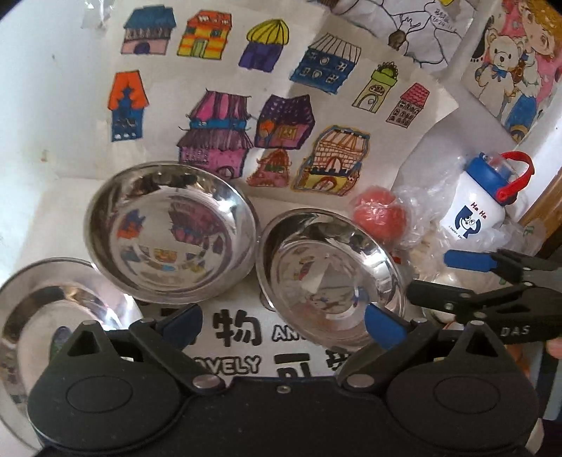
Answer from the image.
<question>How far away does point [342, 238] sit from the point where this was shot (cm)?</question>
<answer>29 cm</answer>
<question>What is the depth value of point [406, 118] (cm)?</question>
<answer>27 cm</answer>
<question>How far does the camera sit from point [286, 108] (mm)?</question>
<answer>238 mm</answer>
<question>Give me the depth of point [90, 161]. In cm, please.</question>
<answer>23 cm</answer>
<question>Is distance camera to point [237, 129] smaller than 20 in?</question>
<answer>yes</answer>
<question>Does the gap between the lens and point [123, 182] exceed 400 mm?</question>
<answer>no</answer>
